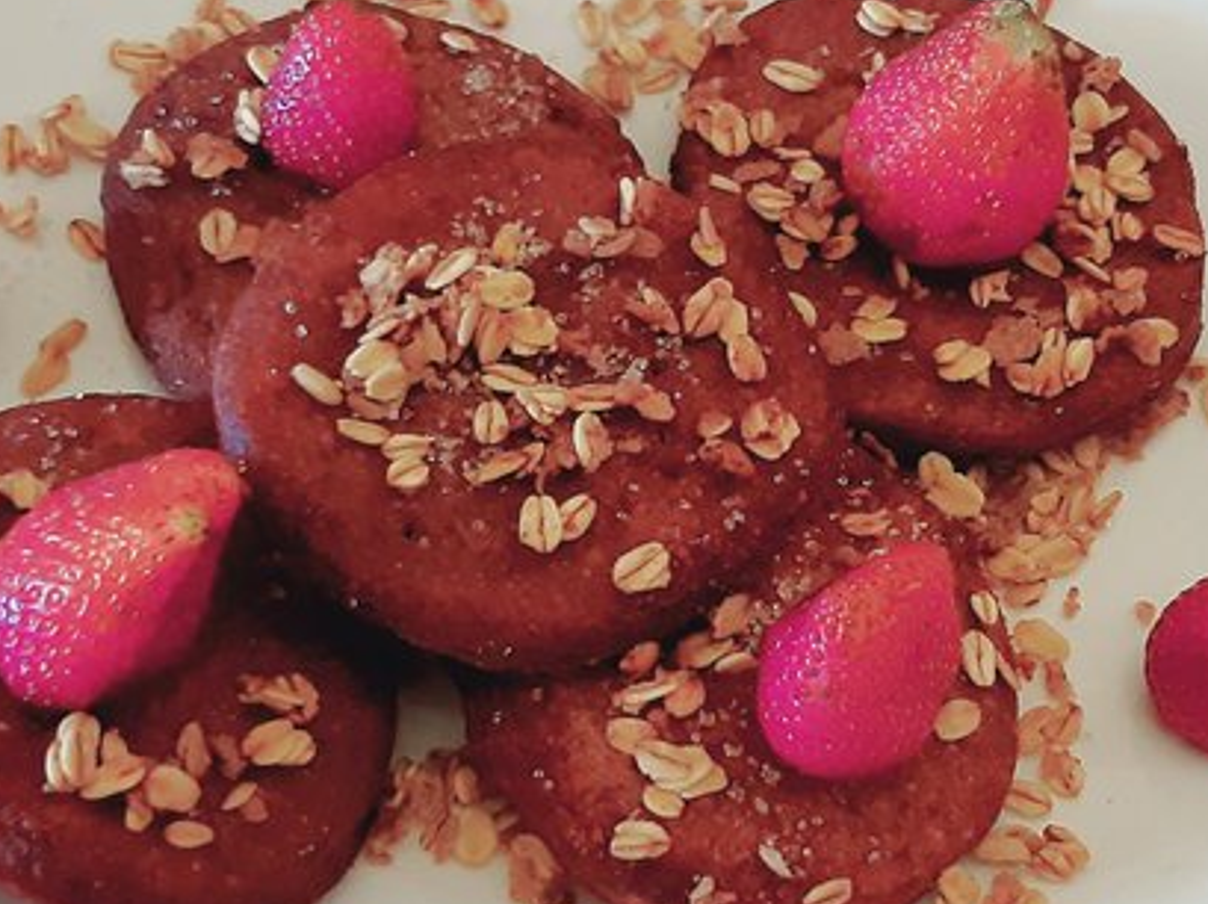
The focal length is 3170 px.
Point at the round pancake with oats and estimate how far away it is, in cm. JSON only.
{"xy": [524, 403], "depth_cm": 43.7}
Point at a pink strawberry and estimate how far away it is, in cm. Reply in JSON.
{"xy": [104, 574], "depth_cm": 40.7}
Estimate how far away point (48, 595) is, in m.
0.410
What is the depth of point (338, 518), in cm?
42.9
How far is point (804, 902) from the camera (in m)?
0.436
